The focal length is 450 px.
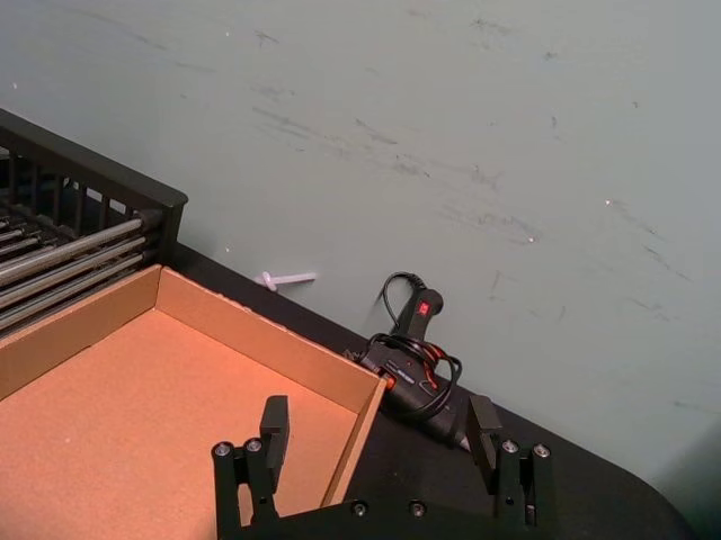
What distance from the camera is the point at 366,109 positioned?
37.4 centimetres

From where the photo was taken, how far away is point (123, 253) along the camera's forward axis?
12.86 inches

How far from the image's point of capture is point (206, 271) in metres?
0.446

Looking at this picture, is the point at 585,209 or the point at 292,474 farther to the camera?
the point at 585,209

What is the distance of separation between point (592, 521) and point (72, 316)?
1.308ft

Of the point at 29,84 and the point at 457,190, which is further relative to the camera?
the point at 29,84

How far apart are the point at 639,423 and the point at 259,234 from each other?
0.397 m

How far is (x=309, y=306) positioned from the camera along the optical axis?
457 millimetres

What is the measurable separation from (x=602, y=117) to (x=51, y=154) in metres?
0.430

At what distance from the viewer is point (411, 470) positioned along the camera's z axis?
315mm

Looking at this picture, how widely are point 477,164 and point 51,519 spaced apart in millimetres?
355

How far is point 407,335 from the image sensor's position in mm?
363

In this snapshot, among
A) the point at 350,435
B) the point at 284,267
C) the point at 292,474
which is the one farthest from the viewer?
the point at 284,267

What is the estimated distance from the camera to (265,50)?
0.381 metres

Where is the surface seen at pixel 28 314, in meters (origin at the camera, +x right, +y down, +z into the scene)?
(-0.197, 0.022, 0.258)

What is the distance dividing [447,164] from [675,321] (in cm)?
22.7

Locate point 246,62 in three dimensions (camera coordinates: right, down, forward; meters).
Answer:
(-0.103, -0.190, 0.390)

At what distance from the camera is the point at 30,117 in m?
0.484

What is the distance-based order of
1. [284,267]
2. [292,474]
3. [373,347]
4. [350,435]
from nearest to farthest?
[292,474], [350,435], [373,347], [284,267]

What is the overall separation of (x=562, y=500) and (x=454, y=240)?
0.742 ft

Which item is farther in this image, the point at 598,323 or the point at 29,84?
the point at 29,84

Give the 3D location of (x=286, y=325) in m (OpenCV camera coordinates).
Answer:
(-0.071, 0.046, 0.414)

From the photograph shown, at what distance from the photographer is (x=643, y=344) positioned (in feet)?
1.226
